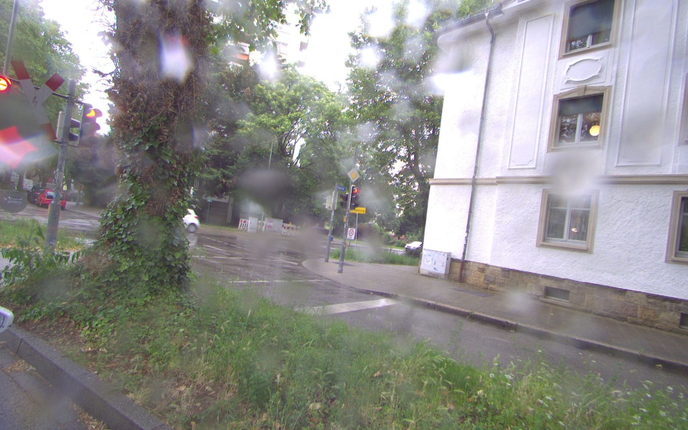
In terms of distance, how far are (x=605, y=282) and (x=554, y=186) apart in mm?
3082

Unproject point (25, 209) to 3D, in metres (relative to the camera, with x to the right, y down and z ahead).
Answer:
(-9.01, -0.42, 9.95)

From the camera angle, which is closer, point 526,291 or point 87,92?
point 87,92

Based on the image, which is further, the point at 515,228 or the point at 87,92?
the point at 515,228

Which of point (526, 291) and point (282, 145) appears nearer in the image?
point (526, 291)

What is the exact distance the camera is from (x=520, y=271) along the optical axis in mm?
11716

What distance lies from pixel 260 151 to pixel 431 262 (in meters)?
23.5

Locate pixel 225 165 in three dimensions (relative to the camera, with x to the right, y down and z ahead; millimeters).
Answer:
(-11702, -5509, 34377)

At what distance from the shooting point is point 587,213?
11.1 m

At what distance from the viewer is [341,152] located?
36589mm

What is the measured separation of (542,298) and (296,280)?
769cm

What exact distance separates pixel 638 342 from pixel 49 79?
12695mm

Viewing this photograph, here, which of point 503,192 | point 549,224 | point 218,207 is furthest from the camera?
point 218,207

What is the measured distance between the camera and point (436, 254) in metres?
14.0

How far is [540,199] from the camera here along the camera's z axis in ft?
37.8

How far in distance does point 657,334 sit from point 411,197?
1754 cm

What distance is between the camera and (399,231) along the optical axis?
69658mm

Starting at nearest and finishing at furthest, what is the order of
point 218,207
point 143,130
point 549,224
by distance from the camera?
point 143,130, point 549,224, point 218,207

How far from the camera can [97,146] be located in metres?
7.06

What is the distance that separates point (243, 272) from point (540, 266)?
9240 mm

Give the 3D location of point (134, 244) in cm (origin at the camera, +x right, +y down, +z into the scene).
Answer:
(-246, 22, 412)

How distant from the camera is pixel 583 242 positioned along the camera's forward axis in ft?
35.1

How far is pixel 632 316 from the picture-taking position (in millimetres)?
9481
